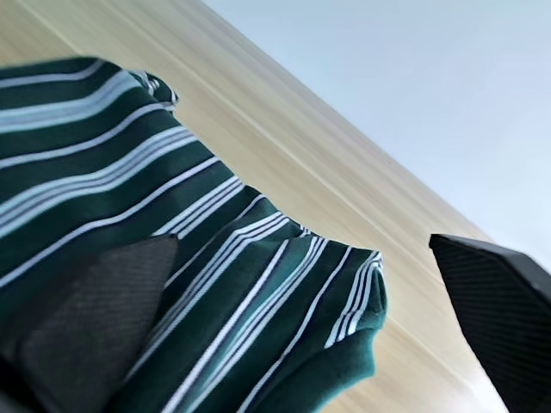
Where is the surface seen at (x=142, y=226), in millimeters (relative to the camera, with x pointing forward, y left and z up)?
(132, 69, -3)

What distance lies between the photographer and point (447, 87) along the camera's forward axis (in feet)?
1.604

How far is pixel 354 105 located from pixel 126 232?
546 millimetres

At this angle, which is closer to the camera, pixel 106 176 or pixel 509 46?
pixel 106 176

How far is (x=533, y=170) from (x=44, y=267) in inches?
29.33

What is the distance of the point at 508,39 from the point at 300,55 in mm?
356

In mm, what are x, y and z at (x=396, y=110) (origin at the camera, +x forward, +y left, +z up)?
(536, -241, 225)

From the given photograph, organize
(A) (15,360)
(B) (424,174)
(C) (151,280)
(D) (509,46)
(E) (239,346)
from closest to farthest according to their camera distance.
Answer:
(A) (15,360), (C) (151,280), (E) (239,346), (D) (509,46), (B) (424,174)

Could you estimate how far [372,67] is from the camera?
504 millimetres

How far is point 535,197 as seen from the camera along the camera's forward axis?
1.763 feet

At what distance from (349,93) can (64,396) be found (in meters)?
0.605

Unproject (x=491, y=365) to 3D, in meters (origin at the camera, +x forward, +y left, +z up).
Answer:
(0.062, -0.051, -0.035)

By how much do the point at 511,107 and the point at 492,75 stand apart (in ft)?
0.237

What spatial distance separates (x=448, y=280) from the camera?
0.274ft

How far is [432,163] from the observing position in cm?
57.7

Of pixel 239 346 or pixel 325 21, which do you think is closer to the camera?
pixel 239 346

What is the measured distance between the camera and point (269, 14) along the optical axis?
0.506 meters

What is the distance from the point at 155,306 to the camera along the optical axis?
0.258 feet

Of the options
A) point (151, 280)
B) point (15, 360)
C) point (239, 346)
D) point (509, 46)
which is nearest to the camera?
point (15, 360)

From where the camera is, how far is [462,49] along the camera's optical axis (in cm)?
45.1

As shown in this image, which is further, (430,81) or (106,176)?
(430,81)

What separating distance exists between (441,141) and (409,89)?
0.426 feet

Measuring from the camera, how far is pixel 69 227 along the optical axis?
0.392 ft
